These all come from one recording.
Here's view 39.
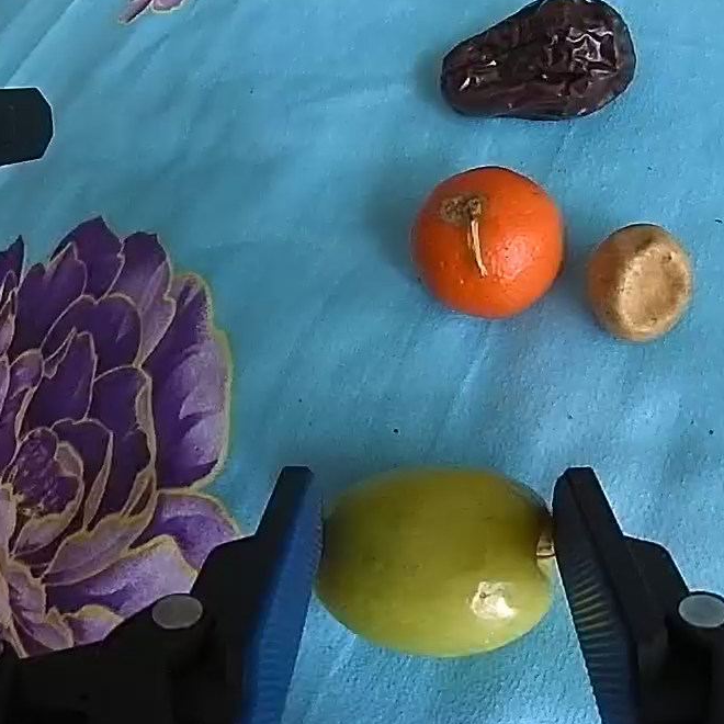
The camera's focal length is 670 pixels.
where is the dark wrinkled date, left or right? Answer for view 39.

right

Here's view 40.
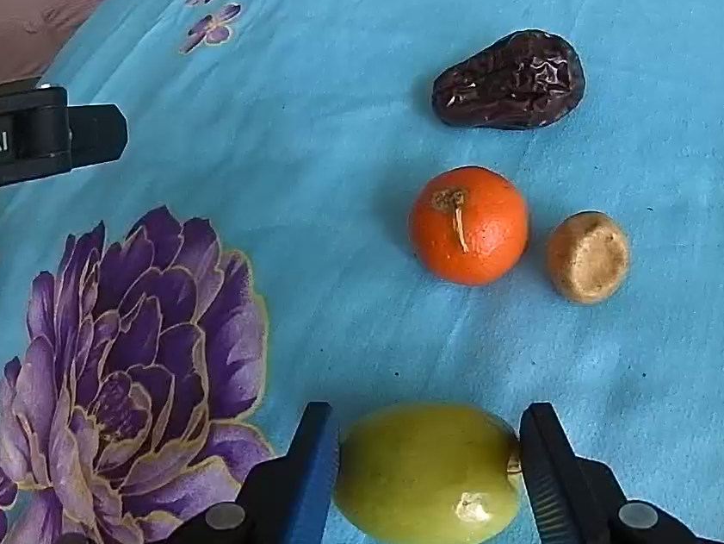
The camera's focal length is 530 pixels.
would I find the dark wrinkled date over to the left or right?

right

